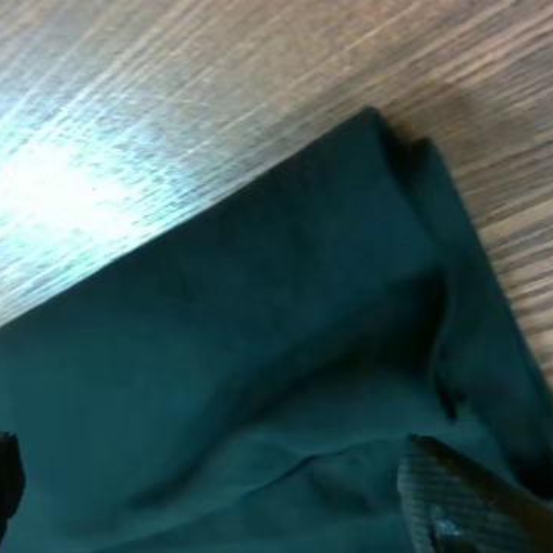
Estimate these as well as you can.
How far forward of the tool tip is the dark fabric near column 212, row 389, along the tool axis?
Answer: roughly 0.070 m
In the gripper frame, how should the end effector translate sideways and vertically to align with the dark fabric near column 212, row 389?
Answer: right 0.001 m and down 0.038 m
